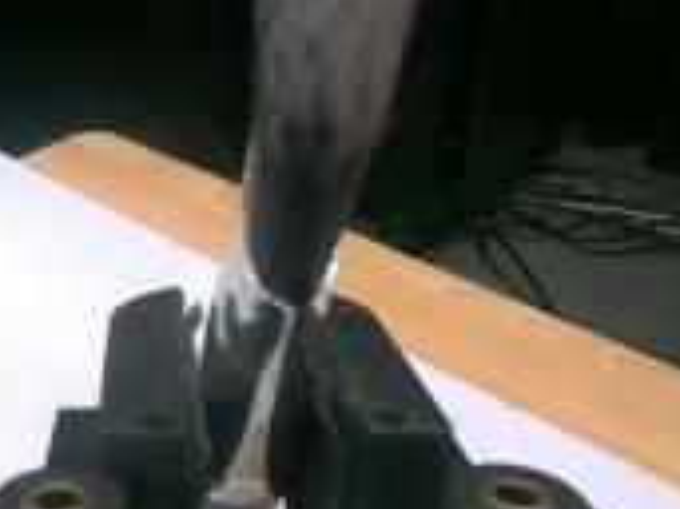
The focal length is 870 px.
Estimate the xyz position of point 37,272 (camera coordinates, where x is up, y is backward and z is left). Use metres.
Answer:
(-0.009, -0.448, 0.163)

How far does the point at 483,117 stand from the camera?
1.613m

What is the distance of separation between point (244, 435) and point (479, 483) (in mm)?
27

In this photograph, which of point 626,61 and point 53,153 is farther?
point 626,61

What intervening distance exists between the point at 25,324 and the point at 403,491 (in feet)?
1.201

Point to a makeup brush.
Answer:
(316, 49)

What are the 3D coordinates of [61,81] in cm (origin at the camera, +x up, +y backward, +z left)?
(24.6, -118.8, 39.3)

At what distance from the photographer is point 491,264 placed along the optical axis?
1749 mm

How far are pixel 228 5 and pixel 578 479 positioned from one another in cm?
126.4

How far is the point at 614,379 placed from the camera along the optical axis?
436 millimetres

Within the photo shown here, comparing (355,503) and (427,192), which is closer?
(355,503)

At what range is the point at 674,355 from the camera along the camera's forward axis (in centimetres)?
156.4

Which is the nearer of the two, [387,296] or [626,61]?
[387,296]

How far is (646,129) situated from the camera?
2070 mm

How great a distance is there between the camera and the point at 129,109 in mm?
1370

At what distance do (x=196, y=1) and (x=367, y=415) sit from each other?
1.436 m

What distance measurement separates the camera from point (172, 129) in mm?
1478

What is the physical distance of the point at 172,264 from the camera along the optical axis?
463mm
